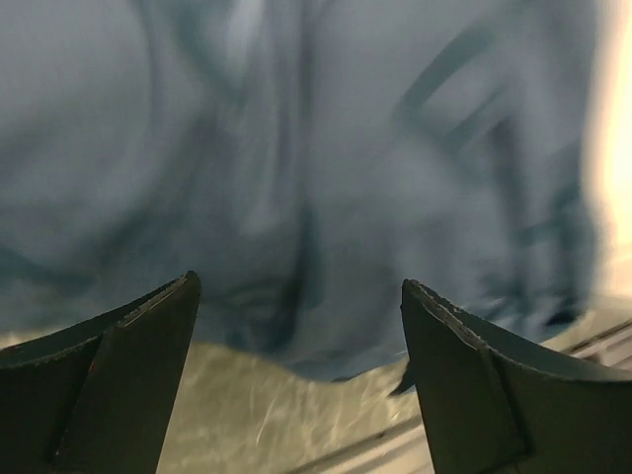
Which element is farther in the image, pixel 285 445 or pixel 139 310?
pixel 285 445

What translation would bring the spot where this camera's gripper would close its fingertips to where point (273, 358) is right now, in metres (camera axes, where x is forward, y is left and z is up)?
(0.171, 0.029, -0.081)

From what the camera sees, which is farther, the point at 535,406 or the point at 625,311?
the point at 625,311

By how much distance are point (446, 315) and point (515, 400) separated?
0.042 m

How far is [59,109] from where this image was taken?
257 millimetres

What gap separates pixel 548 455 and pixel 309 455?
12.34 inches

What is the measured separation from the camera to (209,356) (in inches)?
11.71

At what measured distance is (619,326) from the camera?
613 mm

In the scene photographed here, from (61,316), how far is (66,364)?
0.723ft

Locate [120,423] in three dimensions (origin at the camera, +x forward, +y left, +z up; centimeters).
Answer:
(9.2, 4.7, -4.4)

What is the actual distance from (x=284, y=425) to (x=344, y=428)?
0.061 m

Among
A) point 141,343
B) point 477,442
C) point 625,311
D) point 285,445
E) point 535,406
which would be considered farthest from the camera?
point 625,311

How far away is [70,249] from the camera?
0.840 feet

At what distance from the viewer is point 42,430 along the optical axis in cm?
6.6

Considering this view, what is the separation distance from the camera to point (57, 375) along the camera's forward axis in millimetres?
69

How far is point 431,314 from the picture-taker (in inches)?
4.55

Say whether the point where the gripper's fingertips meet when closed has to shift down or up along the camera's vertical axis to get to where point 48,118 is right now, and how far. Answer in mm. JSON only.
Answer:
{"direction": "up", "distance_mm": 98}

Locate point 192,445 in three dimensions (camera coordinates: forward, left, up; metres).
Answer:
(0.286, 0.091, -0.154)

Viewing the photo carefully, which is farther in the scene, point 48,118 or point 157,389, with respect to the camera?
point 48,118

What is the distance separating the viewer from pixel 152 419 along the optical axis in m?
0.110

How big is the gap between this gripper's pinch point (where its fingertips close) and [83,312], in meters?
0.190

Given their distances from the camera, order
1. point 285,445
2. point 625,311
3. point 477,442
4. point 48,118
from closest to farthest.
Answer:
point 477,442 < point 48,118 < point 285,445 < point 625,311

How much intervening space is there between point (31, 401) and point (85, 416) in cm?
1.7

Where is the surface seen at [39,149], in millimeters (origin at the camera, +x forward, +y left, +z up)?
(252, 181, 59)

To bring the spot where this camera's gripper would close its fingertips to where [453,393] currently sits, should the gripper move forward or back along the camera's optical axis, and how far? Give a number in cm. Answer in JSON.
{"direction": "back", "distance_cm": 5.3}

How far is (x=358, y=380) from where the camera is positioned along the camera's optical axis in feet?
1.188

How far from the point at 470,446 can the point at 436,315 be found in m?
0.035
